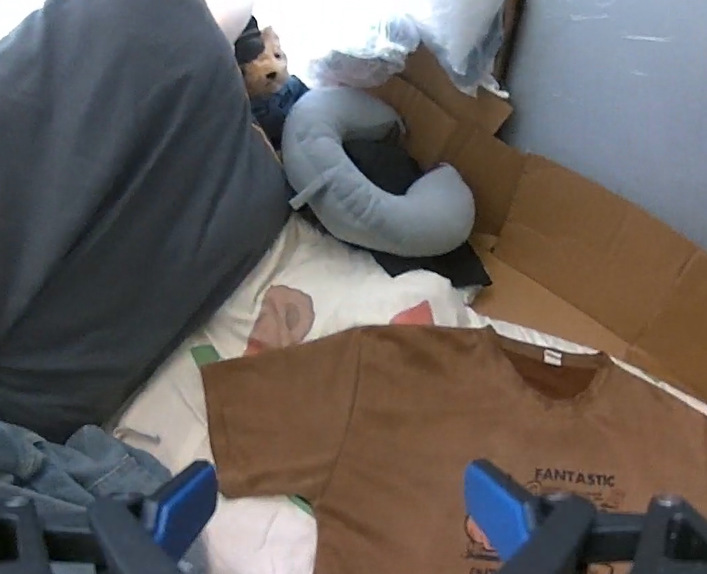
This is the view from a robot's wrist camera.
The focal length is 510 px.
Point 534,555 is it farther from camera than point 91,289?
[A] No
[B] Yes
[A]
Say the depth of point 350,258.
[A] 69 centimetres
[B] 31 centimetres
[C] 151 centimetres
[A]
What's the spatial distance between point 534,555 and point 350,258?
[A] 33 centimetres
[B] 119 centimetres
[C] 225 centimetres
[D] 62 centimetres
[D]
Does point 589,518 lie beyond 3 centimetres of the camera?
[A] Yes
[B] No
[A]
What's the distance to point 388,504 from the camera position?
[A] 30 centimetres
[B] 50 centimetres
[B]
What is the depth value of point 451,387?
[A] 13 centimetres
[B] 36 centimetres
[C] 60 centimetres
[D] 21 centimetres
[C]
